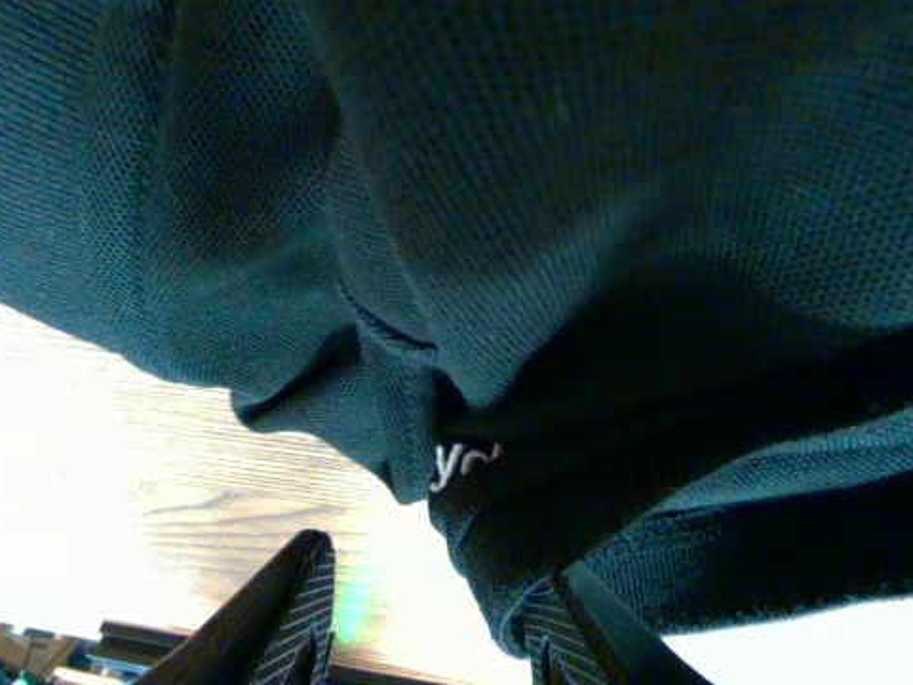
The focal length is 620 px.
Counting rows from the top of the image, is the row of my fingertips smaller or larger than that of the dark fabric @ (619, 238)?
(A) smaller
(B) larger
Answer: (B) larger
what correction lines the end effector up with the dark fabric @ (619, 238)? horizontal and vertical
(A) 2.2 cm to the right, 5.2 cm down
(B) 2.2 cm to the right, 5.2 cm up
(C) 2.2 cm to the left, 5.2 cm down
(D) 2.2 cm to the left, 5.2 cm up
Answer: (B) 2.2 cm to the right, 5.2 cm up
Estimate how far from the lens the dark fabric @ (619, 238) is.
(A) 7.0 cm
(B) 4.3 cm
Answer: (A) 7.0 cm
